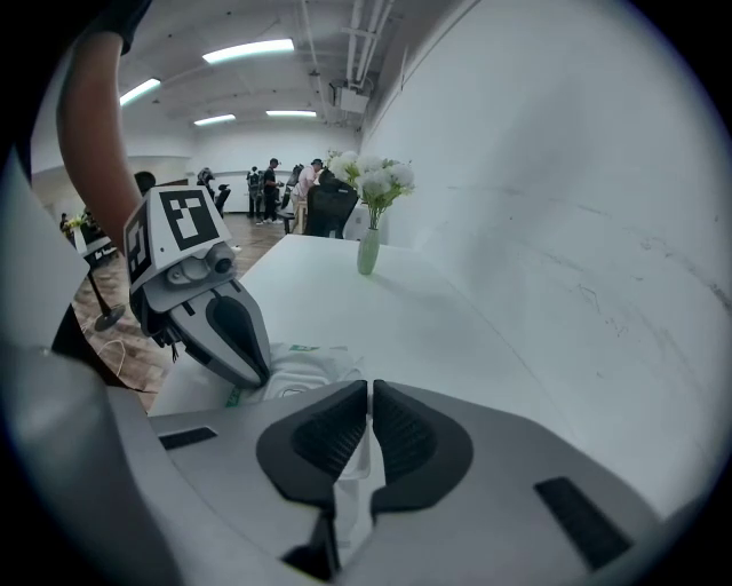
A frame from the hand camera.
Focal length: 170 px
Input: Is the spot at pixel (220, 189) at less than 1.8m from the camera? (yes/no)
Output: No.
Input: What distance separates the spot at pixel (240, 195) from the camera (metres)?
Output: About 4.12m.
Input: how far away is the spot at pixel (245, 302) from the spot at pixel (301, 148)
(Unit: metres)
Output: About 5.86m.
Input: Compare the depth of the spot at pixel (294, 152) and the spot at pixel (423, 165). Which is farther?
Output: The spot at pixel (294, 152).
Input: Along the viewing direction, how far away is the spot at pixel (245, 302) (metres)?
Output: About 0.17m.
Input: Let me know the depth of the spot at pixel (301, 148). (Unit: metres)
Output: About 3.92m.
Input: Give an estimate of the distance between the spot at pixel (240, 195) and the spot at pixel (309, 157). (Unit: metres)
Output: About 2.35m.
